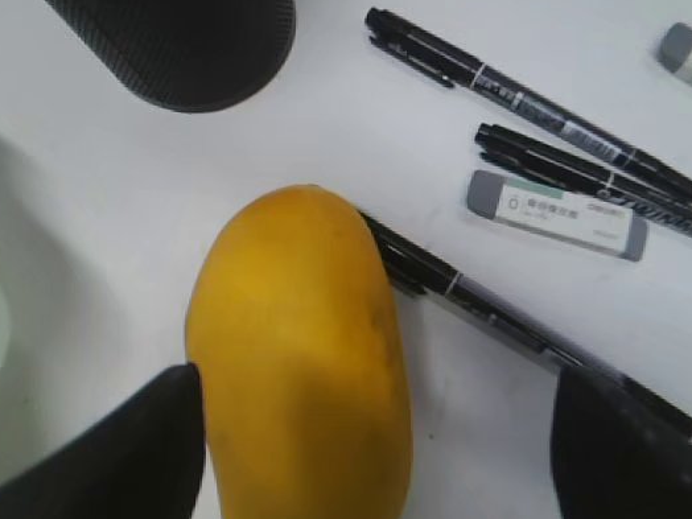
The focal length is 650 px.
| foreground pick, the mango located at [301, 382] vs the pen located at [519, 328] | mango |
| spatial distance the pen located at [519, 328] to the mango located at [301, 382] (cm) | 10.0 |
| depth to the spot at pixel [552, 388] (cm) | 22.4 |
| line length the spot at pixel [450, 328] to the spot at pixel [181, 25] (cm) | 13.2 |
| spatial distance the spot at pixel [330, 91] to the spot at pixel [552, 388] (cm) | 13.7 |
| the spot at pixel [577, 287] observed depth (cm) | 23.0 |
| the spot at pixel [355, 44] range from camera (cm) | 25.5 |
